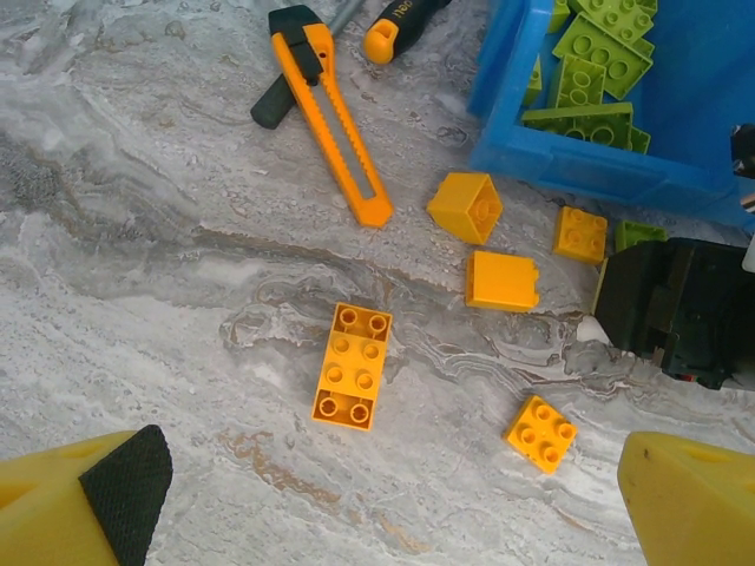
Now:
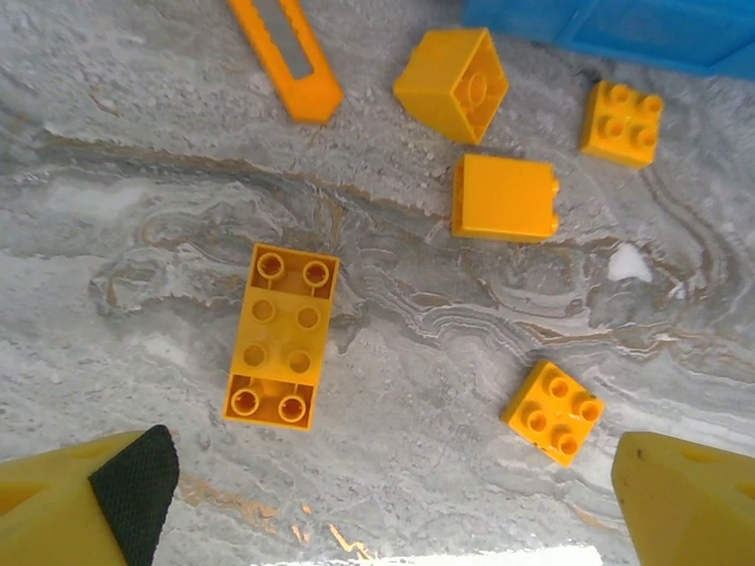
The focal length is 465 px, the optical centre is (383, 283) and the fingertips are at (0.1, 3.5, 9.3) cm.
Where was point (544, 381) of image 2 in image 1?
[532, 408]
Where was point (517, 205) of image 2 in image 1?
[510, 285]
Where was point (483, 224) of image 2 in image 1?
[488, 297]
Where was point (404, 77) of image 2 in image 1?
[434, 200]
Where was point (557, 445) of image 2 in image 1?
[543, 455]
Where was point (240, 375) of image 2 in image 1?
[323, 389]
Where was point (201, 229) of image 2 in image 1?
[296, 293]
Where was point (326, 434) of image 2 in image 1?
[376, 442]
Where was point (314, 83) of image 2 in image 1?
[375, 202]
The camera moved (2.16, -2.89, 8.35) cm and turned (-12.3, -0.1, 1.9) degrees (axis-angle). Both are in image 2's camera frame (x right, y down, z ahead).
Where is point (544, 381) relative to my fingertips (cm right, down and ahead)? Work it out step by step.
Match in image 1: (532, 408)
Lens distortion: small
Without the rotation = (532, 408) rotated by (12.3, 0.1, -1.9) degrees = (530, 301)
Disparity in y = 301 - 381 = -80 px
Pixels from centre = 301 - 283 = 18 px
Depth = (focal length · move down - pixels from centre · move ahead) / disparity = (465 · (-2.89) - 18 · 8.35) / (-80) = (-1343.85 - 150.3) / (-80) = -1494.15 / (-80) = 18.7 cm
Right of the camera = (x - centre x) · depth / focal length = (544 - 383) · 18.7 / 465 = 6.5 cm
Down from the camera = (y - centre y) · depth / focal length = (381 - 283) · 18.7 / 465 = 3.9 cm
From the fingertips = (right, down, depth) - fingertips = (6.5, 3.9, 18.7) - (0.1, 3.5, 9.3) = (6.4, 0.4, 9.4) cm
Between the fingers? no
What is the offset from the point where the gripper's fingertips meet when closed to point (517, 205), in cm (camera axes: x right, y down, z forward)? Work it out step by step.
Match in image 1: (510, 285)
Lens distortion: small
Without the rotation = (510, 285) rotated by (12.3, 0.1, -1.9) degrees = (512, 179)
Disparity in y = 179 - 205 = -26 px
Pixels from centre = 179 - 283 = -104 px
Depth = (focal length · move down - pixels from centre · move ahead) / disparity = (465 · (-2.89) - (-104) · 8.35) / (-26) = (-1343.85 - (-868.4)) / (-26) = -475.45 / (-26) = 18.3 cm
Right of the camera = (x - centre x) · depth / focal length = (517 - 383) · 18.3 / 465 = 5.3 cm
Down from the camera = (y - centre y) · depth / focal length = (205 - 283) · 18.3 / 465 = -3.1 cm
From the fingertips = (right, down, depth) - fingertips = (5.3, -3.1, 18.3) - (0.1, 3.5, 9.3) = (5.2, -6.6, 9.0) cm
Between the fingers? no
